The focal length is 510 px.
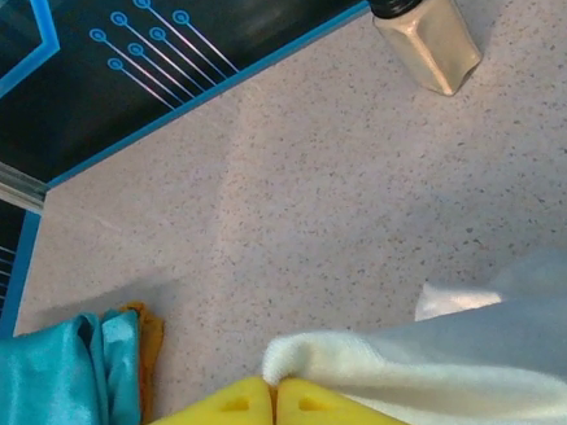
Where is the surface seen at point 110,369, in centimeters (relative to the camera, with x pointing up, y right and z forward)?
(-13.7, -15.0, 43.4)

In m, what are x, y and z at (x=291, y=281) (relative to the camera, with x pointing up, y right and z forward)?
(-0.058, 0.006, 0.420)

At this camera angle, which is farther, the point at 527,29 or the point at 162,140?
the point at 162,140

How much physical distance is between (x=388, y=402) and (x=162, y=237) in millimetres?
458

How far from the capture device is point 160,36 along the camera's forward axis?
56.3 centimetres

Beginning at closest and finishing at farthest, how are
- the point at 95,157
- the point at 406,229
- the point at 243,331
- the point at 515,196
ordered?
the point at 515,196 < the point at 406,229 < the point at 243,331 < the point at 95,157

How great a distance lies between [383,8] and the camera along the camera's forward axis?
340mm

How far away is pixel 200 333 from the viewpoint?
0.46 m

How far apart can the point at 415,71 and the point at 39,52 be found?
434mm

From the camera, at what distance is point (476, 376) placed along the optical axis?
0.14 meters

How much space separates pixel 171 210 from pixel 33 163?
0.34m

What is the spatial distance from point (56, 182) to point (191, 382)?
48.2cm

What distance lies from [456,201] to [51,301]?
20.34 inches

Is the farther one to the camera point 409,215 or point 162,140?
point 162,140

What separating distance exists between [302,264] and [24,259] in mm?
518

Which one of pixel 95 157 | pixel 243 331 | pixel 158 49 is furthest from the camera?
pixel 95 157

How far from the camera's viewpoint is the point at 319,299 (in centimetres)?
39.7

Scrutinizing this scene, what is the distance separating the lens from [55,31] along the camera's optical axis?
555 mm

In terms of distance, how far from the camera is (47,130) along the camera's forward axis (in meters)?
0.70

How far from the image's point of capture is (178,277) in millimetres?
507

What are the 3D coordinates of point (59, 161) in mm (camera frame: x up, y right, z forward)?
(78, -342, 764)

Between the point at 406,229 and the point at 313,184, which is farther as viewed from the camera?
the point at 313,184

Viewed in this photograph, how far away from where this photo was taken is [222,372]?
42.5 centimetres
